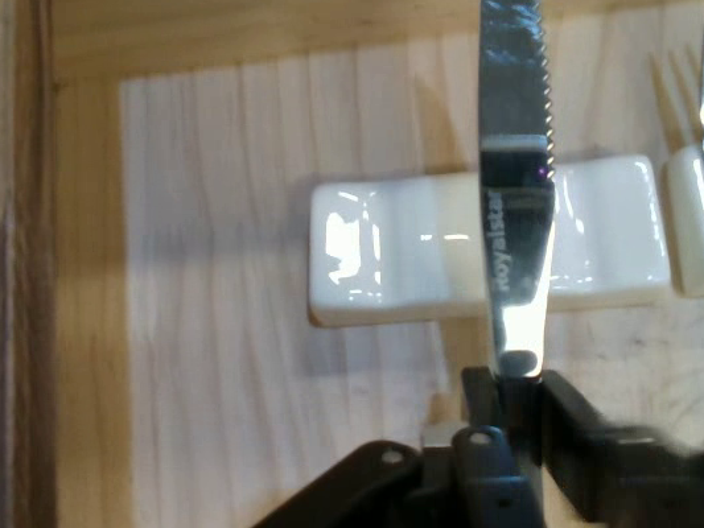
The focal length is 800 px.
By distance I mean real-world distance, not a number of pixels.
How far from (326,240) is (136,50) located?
0.092 metres

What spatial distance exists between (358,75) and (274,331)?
91mm

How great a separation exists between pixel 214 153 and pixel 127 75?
1.67 inches

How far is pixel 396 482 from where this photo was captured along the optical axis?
128 mm

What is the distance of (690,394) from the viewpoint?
0.235 meters

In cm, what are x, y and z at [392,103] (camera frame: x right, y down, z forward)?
(1.4, -5.4, 26.8)

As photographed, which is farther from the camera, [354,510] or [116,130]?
[116,130]

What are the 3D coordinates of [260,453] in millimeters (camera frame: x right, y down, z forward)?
(-28, 59, 250)

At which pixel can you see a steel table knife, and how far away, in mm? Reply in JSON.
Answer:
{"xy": [514, 157], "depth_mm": 171}

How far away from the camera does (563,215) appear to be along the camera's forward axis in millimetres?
234

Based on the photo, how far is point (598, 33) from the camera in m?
0.263

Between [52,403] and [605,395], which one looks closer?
[52,403]

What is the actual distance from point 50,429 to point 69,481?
0.344 feet

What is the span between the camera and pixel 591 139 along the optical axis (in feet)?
0.838

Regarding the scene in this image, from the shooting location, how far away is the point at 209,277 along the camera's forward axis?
0.870 ft

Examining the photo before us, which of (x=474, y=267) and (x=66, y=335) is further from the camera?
(x=66, y=335)

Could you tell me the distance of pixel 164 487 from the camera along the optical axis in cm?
25.2

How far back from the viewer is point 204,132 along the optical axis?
276mm
